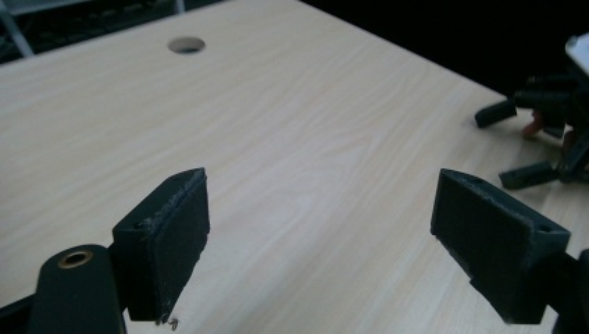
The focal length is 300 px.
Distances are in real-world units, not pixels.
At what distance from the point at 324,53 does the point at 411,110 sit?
0.154 m

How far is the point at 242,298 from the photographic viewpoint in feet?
0.682

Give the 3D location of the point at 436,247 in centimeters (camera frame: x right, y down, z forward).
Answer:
(11.8, 6.6, 25.0)

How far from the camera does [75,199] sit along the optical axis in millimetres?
243

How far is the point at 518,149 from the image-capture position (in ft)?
1.121

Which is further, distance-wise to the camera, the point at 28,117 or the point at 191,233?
the point at 28,117

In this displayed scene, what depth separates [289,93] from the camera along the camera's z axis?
1.198ft

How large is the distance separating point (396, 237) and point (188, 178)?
21.0 cm

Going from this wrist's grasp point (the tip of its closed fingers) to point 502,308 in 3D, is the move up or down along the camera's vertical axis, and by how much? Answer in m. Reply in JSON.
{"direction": "down", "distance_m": 0.025}

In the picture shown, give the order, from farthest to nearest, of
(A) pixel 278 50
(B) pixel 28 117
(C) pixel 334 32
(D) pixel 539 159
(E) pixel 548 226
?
1. (C) pixel 334 32
2. (A) pixel 278 50
3. (D) pixel 539 159
4. (B) pixel 28 117
5. (E) pixel 548 226

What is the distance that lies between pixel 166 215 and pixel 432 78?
44.1 cm

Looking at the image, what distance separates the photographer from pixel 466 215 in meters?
0.081

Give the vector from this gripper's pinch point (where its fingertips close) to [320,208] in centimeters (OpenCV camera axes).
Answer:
(1.3, 2.8, 14.9)

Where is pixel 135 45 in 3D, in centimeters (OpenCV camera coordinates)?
(-21.4, -16.4, 40.3)

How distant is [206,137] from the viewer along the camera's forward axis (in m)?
0.304

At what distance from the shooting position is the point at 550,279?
0.213 feet

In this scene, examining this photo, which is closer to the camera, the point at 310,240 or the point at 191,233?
the point at 191,233

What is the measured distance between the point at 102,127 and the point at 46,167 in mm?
60

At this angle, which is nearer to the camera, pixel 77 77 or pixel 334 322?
pixel 334 322

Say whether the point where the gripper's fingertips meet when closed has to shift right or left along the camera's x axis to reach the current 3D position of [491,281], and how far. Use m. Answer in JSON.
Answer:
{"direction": "right", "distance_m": 0.039}

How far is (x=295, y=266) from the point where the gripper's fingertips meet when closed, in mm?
132

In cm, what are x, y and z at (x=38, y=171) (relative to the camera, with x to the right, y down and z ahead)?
(-22.0, 0.4, 25.7)

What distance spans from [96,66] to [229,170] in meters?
0.236

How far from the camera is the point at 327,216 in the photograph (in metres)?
0.258

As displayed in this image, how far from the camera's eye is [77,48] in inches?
15.08

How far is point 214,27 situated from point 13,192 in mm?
332

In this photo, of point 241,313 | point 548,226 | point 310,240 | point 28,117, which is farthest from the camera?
point 28,117
